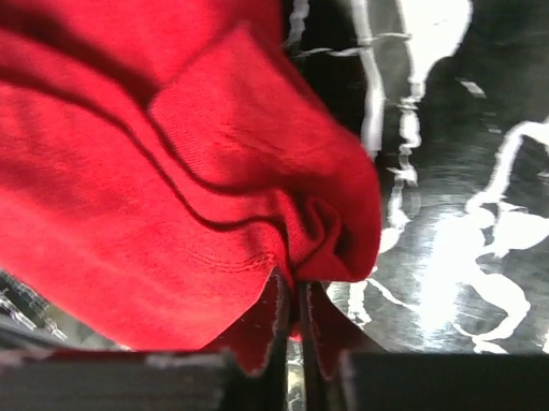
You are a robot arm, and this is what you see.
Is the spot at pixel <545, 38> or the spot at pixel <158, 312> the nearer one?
spot at pixel <545, 38>
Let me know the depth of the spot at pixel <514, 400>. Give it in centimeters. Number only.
3.0
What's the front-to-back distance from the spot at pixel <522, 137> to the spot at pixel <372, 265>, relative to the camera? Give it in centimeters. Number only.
3.4
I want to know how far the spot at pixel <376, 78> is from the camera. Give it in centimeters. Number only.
10.1
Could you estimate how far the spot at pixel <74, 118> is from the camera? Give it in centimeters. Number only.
12.5
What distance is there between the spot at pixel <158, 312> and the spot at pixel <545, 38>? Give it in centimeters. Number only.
16.3
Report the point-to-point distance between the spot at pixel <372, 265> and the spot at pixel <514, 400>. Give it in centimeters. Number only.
10.0
